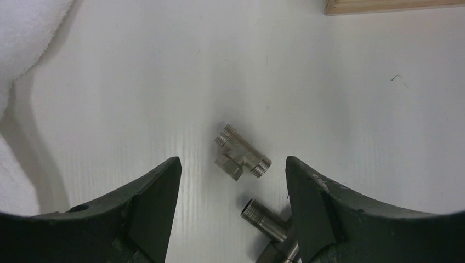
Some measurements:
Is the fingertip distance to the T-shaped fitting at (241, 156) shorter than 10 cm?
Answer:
yes
